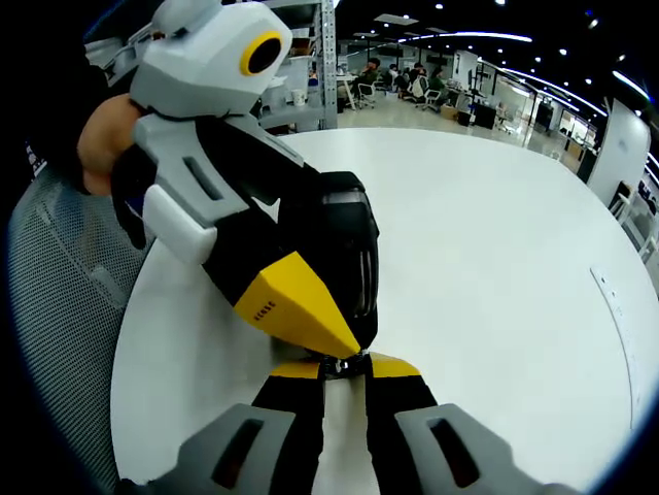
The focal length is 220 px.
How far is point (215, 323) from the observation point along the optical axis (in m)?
0.14

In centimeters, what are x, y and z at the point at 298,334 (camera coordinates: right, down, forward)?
(-1.5, 3.1, 7.9)

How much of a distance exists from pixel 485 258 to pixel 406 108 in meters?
4.74

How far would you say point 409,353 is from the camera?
12.1cm

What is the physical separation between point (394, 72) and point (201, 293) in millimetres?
5962

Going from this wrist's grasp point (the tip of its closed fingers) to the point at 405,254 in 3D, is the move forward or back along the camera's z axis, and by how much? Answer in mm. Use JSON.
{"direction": "forward", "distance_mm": 49}

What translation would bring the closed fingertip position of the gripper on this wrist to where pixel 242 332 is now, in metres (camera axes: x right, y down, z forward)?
(-0.070, -0.007, 0.008)

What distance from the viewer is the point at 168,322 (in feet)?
0.44

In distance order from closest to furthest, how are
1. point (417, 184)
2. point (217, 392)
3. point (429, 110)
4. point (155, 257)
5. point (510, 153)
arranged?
point (217, 392) < point (155, 257) < point (417, 184) < point (510, 153) < point (429, 110)

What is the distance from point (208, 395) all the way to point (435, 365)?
0.15 m

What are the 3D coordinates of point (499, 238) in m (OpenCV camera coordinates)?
(0.171, -0.015, 0.184)

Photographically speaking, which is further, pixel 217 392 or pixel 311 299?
pixel 217 392

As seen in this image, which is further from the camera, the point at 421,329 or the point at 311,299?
the point at 421,329

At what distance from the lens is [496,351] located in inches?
4.42

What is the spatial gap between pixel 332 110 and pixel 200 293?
884mm

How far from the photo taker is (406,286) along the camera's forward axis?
6.07 inches

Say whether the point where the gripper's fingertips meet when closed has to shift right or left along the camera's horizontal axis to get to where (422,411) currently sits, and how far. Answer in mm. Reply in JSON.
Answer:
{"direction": "right", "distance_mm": 23}

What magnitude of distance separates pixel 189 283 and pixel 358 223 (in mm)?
163

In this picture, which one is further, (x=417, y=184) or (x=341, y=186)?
(x=417, y=184)

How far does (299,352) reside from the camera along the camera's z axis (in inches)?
4.90

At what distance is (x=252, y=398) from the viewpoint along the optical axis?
0.337 ft

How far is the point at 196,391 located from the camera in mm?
101

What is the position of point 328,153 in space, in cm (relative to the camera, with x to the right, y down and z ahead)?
(-1.4, -15.6, 31.7)

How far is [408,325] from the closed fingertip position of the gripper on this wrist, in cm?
4.5

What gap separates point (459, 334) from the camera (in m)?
0.12

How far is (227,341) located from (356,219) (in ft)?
0.39

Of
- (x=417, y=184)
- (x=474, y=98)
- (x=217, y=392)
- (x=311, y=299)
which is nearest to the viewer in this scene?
(x=311, y=299)
